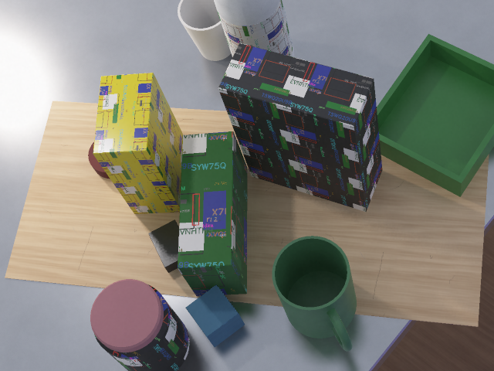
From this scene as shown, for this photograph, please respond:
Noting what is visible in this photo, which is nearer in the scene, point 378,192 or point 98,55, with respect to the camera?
point 378,192

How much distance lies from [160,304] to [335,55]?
0.42 metres

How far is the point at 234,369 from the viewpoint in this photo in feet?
3.55

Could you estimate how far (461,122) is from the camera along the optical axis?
115.8cm

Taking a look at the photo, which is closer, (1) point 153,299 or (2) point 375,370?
(1) point 153,299

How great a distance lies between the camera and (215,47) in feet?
4.01

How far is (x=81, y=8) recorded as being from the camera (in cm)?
133.1

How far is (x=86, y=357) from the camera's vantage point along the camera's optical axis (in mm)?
1116

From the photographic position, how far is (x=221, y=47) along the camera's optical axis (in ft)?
4.03

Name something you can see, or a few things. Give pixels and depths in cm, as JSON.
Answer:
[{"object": "block", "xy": [215, 315], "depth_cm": 106.4}]

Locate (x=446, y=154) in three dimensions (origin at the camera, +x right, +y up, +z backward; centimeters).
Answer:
(23.6, 3.7, -114.3)

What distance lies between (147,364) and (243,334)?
0.413 feet

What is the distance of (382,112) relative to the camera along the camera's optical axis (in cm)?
115.1

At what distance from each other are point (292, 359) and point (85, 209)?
0.32 meters

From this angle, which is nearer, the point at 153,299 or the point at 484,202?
the point at 153,299

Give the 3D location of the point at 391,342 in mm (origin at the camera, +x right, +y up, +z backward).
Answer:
(160, -172, -1065)

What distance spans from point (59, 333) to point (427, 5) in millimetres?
616

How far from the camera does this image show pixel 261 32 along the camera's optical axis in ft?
3.63
